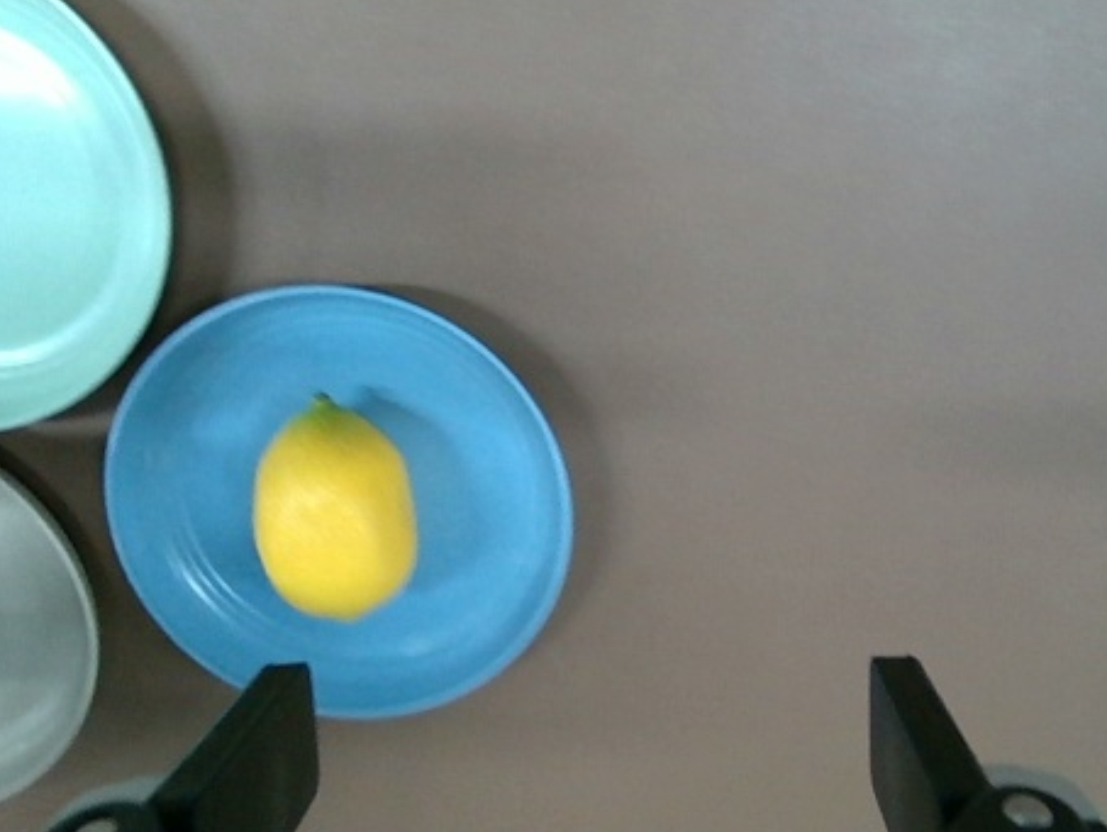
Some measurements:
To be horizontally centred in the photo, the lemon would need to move right.
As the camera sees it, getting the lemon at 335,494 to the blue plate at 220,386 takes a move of 6 cm to the left, 4 cm up and 4 cm forward.
